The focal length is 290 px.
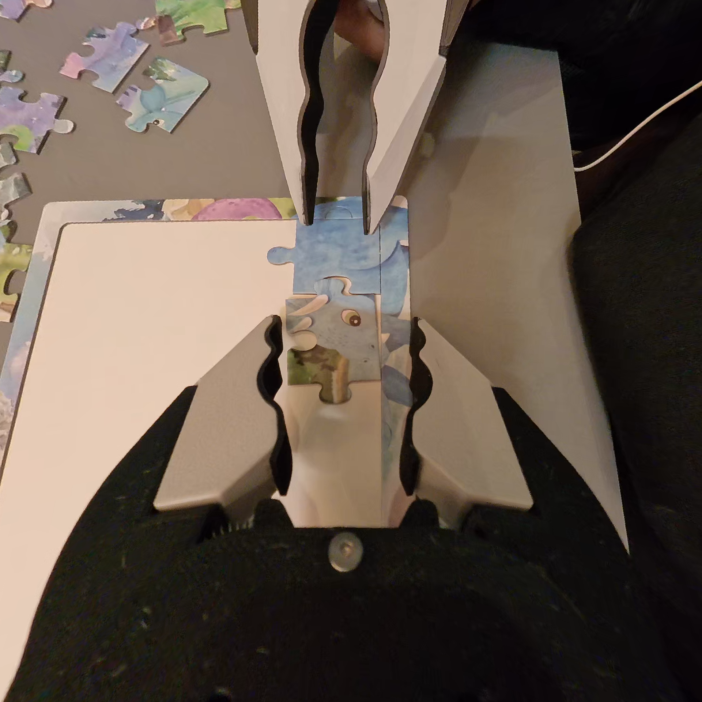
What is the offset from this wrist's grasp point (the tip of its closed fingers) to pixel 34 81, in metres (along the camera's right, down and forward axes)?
(-0.215, -0.168, 0.047)

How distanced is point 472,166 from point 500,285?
0.07m

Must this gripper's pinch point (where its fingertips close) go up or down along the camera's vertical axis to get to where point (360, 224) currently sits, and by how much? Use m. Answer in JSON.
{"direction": "up", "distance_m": 0.057}

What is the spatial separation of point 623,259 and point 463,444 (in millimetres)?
125

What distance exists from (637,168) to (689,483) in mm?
158

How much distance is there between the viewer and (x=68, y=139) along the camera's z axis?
18.8 centimetres

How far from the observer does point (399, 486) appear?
137 millimetres

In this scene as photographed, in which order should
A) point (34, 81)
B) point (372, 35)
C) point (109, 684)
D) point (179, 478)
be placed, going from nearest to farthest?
point (109, 684)
point (179, 478)
point (372, 35)
point (34, 81)

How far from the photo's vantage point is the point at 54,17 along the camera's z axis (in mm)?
211

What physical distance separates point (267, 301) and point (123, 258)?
0.09 metres

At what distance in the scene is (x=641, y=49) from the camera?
168mm

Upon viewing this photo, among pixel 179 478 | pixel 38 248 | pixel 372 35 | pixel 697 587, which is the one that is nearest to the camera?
pixel 179 478

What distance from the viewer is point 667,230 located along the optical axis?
119 millimetres

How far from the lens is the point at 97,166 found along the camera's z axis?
0.600ft

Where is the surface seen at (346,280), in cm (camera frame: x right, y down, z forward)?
(-0.2, -3.8, 16.1)

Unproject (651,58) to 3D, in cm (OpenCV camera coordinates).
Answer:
(17.4, -16.9, 17.0)

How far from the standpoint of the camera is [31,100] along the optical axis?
0.20 meters

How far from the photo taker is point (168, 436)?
7.5cm

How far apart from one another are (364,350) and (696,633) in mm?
179

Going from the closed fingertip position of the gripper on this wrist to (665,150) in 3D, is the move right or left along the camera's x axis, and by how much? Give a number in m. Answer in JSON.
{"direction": "right", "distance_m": 0.135}

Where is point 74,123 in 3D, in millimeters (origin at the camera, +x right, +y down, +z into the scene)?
(-179, -147, 191)

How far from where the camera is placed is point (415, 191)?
16.9 centimetres

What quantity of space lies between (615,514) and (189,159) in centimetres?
29.2

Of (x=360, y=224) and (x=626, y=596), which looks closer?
(x=626, y=596)

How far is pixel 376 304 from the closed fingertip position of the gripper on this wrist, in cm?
1.7

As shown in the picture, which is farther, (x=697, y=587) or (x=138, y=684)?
(x=697, y=587)

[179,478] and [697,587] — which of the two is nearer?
[179,478]
